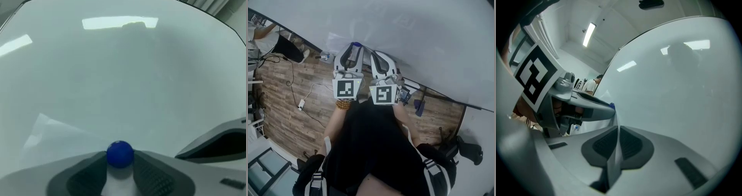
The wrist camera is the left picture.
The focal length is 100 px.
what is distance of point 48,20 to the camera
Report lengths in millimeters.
162 millimeters.

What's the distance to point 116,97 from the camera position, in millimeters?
123 millimeters.

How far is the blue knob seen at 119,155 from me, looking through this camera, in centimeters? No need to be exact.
10 centimeters.

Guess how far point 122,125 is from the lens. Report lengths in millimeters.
112 millimeters.

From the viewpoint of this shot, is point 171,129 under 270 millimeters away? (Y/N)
Y.

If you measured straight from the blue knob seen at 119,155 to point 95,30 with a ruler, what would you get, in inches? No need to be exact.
8 inches.

